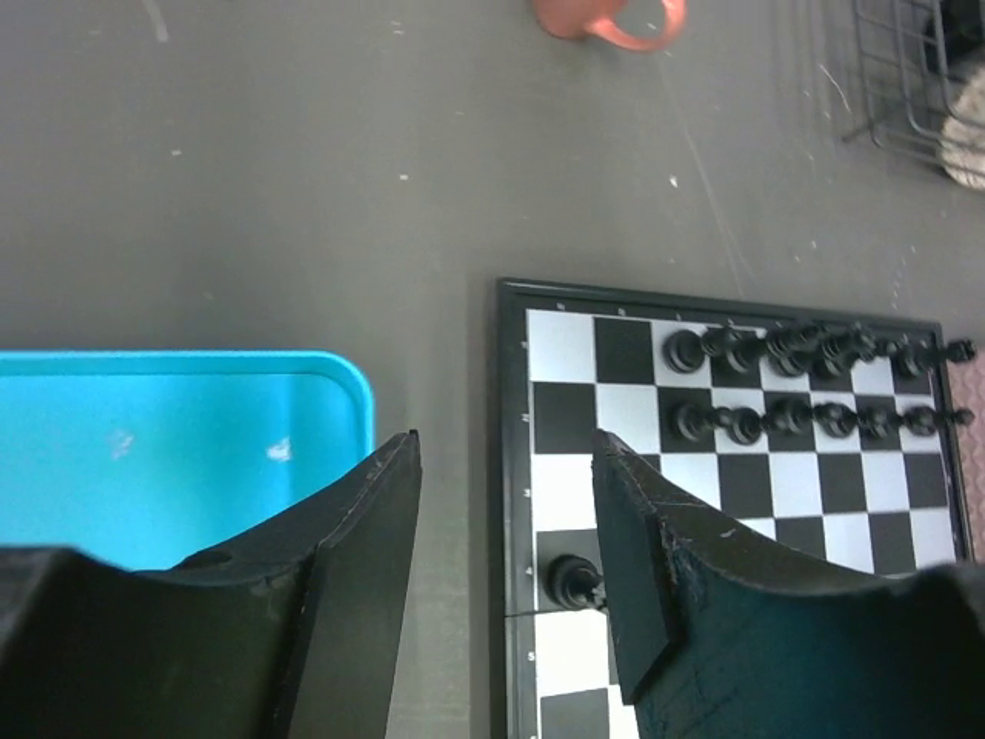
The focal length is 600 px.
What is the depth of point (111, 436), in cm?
24.4
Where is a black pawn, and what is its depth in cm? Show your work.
Location: (696, 422)
Edge pixels: (673, 422), (730, 422)
Apparent size = 730 − 673 = 57 px
Real size ≈ 2.9 cm
Depth = focal length × real size ÷ apparent size = 600 × 2.9 ÷ 57 = 30.5 cm
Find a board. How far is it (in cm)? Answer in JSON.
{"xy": [873, 507], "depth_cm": 35.3}
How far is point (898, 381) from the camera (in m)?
0.379
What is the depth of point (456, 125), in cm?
32.5
